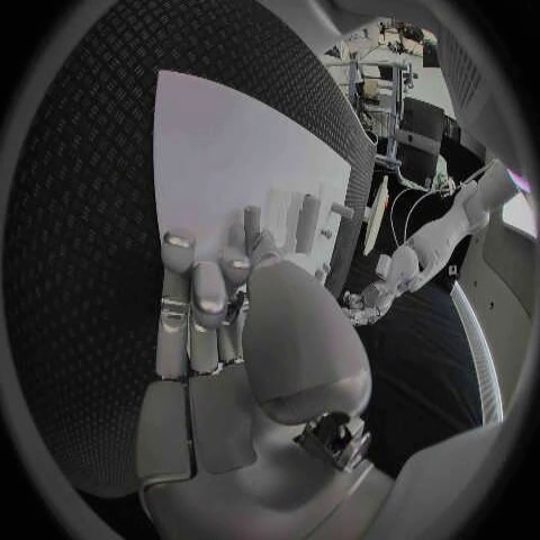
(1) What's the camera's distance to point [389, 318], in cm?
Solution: 112.3 cm from the camera.
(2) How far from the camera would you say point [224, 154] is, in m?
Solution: About 0.105 m from the camera.
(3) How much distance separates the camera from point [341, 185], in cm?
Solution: Roughly 28.6 cm from the viewpoint.
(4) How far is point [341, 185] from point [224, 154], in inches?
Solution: The distance is about 10.9 in.
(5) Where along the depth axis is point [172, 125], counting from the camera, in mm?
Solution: About 70 mm.
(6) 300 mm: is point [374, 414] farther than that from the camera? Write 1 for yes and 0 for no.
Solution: 1
